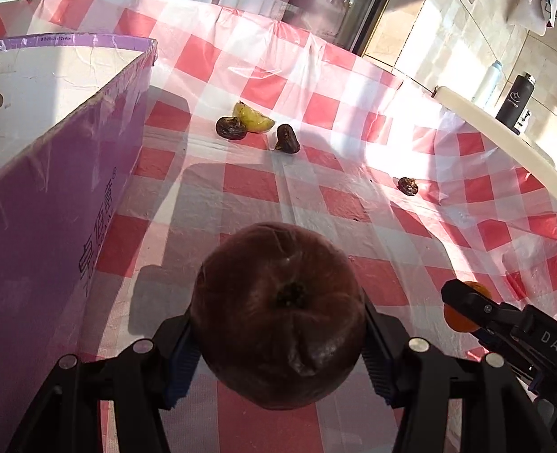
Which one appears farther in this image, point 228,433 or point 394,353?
point 228,433

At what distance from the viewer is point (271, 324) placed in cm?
6.9

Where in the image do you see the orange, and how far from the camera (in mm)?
(456,319), 156 mm

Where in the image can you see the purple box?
[15, 216]

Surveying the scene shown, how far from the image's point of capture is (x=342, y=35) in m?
0.581

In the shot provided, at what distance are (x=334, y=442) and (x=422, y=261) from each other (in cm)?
23.3

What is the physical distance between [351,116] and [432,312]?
34.7 centimetres

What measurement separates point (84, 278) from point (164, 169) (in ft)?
0.539

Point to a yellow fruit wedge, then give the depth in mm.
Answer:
[255, 120], 349 mm

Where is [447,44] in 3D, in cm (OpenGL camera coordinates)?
(45.5, 49.2, -51.9)

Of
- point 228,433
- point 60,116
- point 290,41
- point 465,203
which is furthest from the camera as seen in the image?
point 465,203

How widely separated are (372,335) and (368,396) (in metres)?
0.098

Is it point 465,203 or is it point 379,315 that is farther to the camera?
point 465,203

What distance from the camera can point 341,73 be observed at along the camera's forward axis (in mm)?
391

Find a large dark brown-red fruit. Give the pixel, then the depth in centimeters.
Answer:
[279, 314], 7.1 centimeters

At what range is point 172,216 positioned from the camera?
0.209 meters

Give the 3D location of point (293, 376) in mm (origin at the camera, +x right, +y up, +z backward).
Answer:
(4, -41, -67)

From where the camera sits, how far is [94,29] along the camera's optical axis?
0.245m

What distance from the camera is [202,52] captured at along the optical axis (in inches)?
12.61

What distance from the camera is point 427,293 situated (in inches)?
9.70

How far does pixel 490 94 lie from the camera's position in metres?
0.556
